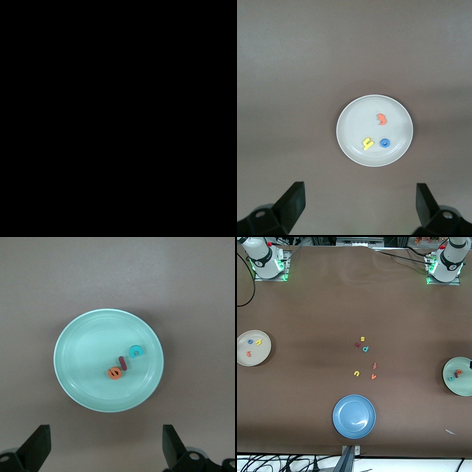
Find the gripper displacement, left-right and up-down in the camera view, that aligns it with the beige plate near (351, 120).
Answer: Left: 1.8 inches / up: 0.6 inches
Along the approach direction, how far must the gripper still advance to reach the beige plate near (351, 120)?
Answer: 13.4 inches
